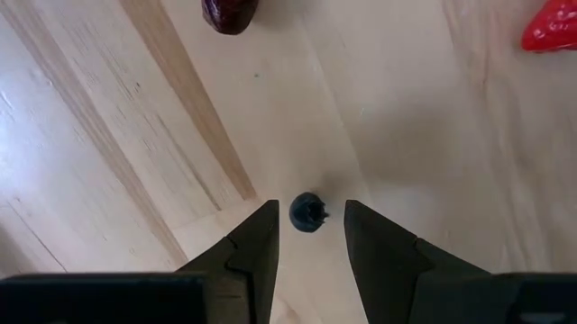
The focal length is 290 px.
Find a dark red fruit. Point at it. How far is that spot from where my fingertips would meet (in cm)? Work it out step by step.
Where the fingertips would meet: pixel (317, 215), depth ≈ 11.0 cm
Dark red fruit: pixel (227, 13), depth ≈ 9.0 cm
Ahead = object depth - fingertip depth = 9.0 - 11.0 = -2.0 cm
Right of the fingertips ≈ -3.0 cm
Down from the fingertips ≈ -6.6 cm
Distance = sqrt(ahead^2 + right^2 + down^2) = sqrt((-2.0)^2 + (-3.0)^2 + (-6.6)^2) = 7.5 cm
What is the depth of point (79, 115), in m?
0.117
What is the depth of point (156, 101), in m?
0.114
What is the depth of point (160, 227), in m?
0.131
